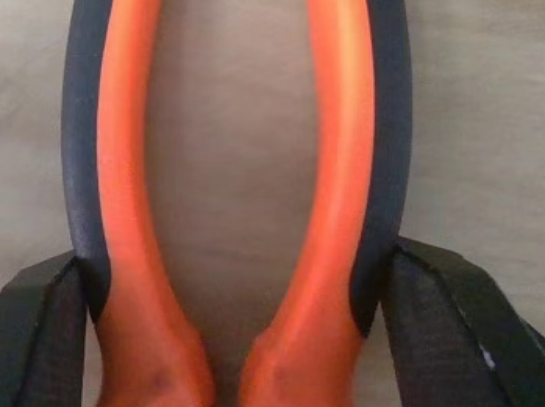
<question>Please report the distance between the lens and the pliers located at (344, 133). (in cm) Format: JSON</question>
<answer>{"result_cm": 9.3}</answer>
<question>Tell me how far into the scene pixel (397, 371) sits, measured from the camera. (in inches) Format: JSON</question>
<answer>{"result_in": 3.8}</answer>
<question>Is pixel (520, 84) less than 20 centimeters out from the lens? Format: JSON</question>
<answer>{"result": true}</answer>
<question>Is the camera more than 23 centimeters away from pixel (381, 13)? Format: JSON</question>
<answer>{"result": false}</answer>
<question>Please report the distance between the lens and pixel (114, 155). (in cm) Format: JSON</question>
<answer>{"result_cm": 9.0}</answer>
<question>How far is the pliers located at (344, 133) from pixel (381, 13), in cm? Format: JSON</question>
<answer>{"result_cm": 1.9}</answer>
